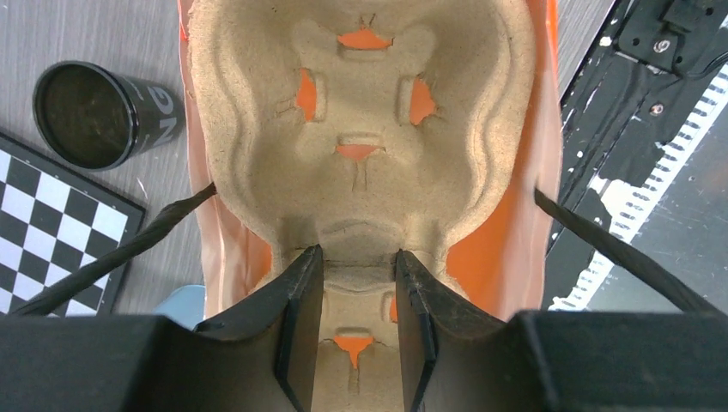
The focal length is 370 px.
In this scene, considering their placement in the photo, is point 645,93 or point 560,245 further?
point 560,245

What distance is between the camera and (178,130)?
394 mm

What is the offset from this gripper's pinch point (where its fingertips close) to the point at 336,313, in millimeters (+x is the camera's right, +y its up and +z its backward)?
(-10, -30, -19)

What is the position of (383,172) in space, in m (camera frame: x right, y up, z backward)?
(0.008, 0.015, -0.153)

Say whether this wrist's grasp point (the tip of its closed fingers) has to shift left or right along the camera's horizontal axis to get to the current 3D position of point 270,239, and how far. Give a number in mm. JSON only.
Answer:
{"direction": "left", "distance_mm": 32}

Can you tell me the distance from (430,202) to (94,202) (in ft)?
1.394

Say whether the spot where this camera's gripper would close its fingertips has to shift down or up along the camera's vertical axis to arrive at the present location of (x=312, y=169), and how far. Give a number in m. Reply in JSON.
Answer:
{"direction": "up", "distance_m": 0.033}

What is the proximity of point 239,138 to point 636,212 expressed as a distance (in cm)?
39.9

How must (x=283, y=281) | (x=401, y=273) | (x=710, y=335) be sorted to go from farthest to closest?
1. (x=401, y=273)
2. (x=283, y=281)
3. (x=710, y=335)

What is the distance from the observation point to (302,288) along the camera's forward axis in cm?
10.0

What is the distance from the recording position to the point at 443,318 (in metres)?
0.076

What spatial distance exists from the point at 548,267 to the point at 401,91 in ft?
1.068

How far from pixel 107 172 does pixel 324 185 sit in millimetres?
394

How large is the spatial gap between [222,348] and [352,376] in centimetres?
14.5

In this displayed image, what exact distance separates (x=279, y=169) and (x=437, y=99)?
65 millimetres

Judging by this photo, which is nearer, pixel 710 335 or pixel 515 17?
pixel 710 335

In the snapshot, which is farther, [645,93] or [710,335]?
[645,93]

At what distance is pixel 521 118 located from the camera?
0.118 metres

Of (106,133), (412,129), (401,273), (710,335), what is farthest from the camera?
(106,133)

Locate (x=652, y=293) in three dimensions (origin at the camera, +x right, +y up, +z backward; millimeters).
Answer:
(304, -90, -387)

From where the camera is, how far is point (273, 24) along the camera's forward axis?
0.393ft

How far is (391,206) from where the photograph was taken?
14.5 cm

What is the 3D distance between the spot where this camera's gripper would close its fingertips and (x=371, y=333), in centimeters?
4.9

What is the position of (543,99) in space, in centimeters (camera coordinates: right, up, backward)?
(5.7, 3.4, -11.7)

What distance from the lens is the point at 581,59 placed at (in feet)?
1.106

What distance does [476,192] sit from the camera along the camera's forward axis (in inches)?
5.25

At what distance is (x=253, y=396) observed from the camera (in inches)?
2.43
